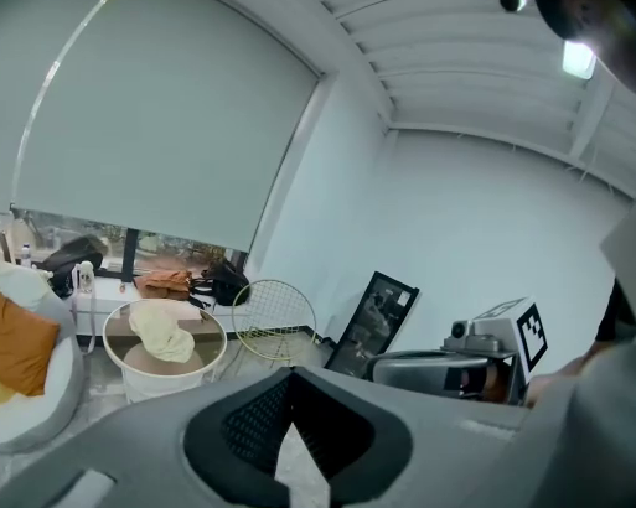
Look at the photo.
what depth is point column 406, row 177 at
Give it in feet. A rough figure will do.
7 ft

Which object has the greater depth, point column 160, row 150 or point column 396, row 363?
Point column 160, row 150

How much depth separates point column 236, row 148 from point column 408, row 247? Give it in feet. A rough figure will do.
2 ft

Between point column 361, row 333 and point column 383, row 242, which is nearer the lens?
Point column 361, row 333

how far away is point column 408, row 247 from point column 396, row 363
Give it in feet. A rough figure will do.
6 ft

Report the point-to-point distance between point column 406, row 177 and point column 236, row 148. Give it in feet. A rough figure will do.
6 ft

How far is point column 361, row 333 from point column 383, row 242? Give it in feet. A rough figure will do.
3 ft

